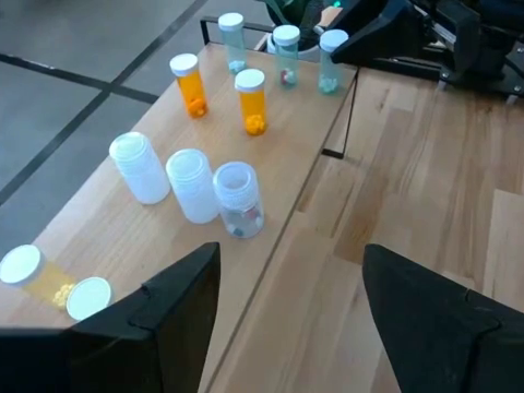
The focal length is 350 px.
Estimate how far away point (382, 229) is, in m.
0.451
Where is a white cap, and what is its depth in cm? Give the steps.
Position in the image: (91, 294)
Edge pixels: (67, 307), (109, 286)
Size in pixels = sqrt((109 - 67)^2 + (307 - 286)^2) = 47 px
True size: about 2.7 cm
Depth = focal length * true size / size in pixels = 350 * 2.7 / 47 = 20.1 cm
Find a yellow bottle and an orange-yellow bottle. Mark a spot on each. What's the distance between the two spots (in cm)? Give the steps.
Yellow bottle: pixel (250, 76), depth: about 31.5 cm
Orange-yellow bottle: pixel (185, 61), depth: about 33.7 cm
Difference in the image plane: about 6.8 cm
Depth difference = 33.7 - 31.5 = 2.2 cm
Straight-line distance = sqrt(difference in the image plane^2 + depth difference^2) = sqrt(6.8^2 + 2.2^2) = 7.1 cm
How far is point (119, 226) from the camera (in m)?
0.306
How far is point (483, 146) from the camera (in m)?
0.515
